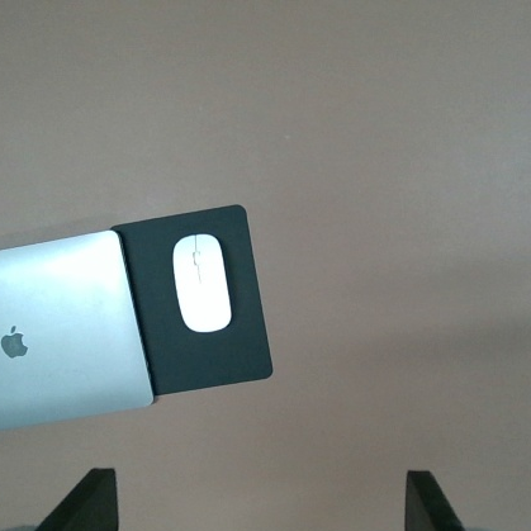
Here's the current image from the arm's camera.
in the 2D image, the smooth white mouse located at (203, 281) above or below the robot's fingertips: above
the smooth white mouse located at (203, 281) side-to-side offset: left by 3.7 inches
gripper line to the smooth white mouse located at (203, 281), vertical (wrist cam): up by 2.3 inches
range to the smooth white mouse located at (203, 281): 22.5 inches
